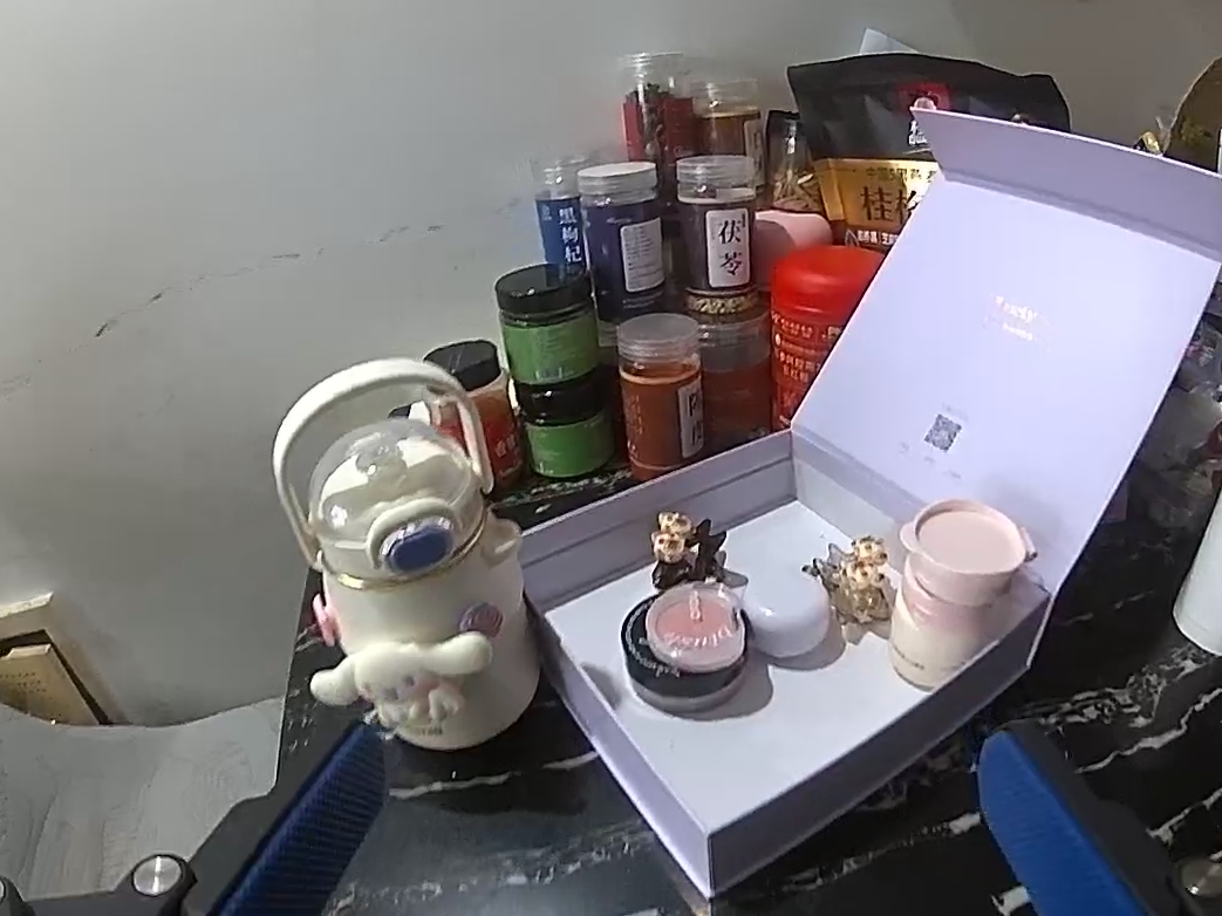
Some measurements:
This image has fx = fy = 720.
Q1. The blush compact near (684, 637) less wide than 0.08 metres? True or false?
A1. True.

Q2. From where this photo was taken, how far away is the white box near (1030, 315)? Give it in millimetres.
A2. Roughly 387 millimetres.

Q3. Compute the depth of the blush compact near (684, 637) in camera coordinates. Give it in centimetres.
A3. Roughly 35.9 centimetres.

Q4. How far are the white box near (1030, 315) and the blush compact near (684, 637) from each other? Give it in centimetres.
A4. Roughly 27.7 centimetres.

